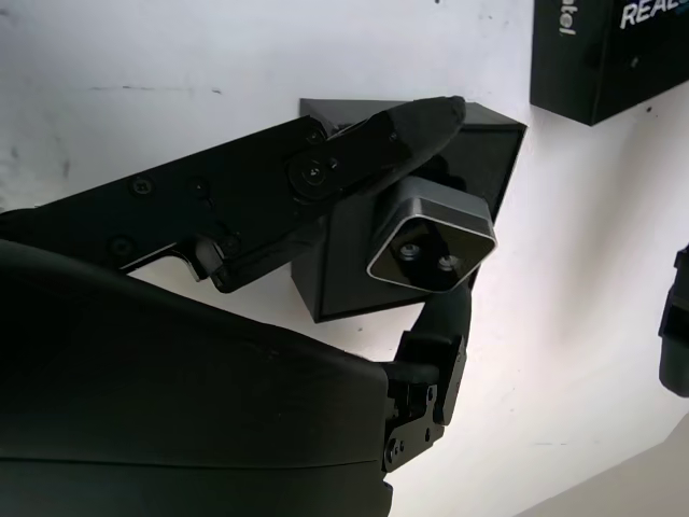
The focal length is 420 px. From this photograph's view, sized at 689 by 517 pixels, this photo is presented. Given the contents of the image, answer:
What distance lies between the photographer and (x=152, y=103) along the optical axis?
14.5cm

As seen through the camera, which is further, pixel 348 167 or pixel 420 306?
pixel 420 306

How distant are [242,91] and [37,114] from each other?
66 millimetres

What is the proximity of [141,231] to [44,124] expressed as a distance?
0.324 ft

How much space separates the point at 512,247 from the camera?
0.269m

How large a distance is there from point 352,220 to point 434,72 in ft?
0.255

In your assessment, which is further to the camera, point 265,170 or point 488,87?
point 488,87

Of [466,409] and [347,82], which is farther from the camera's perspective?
[466,409]

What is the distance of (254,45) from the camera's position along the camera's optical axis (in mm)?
148

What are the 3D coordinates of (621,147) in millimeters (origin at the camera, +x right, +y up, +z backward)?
(164, 69, -257)

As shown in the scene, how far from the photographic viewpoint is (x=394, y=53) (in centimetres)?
16.9

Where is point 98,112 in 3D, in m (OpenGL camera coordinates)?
(-0.085, 0.049, -0.140)

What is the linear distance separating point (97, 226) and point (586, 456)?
716 mm

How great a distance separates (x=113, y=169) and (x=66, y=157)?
1.4 cm

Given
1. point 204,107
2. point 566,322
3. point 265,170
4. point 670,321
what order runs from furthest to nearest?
point 566,322
point 670,321
point 204,107
point 265,170

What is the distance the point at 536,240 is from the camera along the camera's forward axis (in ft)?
0.900

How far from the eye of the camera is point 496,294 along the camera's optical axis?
290mm

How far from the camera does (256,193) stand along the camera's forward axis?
8.3 cm

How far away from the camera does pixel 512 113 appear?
8.21 inches

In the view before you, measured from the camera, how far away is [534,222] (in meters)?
0.263

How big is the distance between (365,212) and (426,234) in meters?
0.024

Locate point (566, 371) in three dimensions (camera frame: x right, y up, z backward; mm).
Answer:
(208, -109, -411)

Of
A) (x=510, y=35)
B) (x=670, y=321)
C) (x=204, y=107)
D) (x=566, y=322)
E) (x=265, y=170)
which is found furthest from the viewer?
(x=566, y=322)
